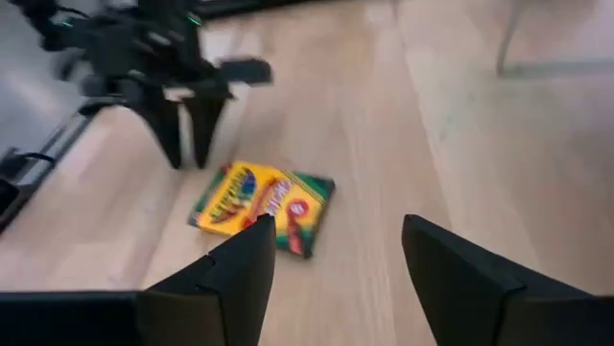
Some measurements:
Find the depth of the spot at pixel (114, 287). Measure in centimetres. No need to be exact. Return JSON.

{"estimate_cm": 24}

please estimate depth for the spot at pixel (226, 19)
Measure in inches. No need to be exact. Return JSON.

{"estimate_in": 23}

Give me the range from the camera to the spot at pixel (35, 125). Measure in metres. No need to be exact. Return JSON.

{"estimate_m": 0.45}

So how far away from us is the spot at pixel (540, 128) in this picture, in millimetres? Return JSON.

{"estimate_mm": 264}

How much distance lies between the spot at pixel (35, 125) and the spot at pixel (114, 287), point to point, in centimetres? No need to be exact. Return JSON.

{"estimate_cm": 36}

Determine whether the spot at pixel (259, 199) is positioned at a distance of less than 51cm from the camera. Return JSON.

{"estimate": true}

